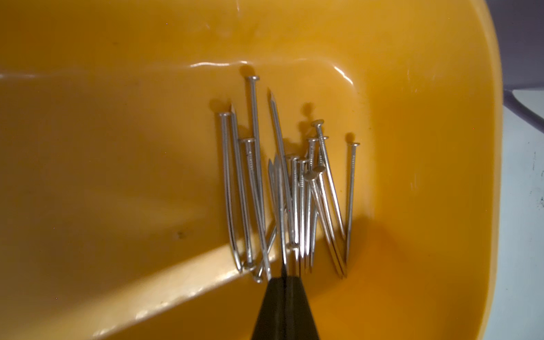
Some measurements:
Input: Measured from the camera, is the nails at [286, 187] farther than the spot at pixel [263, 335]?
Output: yes
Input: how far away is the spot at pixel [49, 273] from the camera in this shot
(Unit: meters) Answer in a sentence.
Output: The spot at pixel [49, 273] has a depth from the camera of 0.092 meters.
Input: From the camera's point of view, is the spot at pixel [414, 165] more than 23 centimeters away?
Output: no
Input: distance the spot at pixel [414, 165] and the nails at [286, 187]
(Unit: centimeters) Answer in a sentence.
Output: From the spot at pixel [414, 165] to the nails at [286, 187] it is 6.7 centimeters.
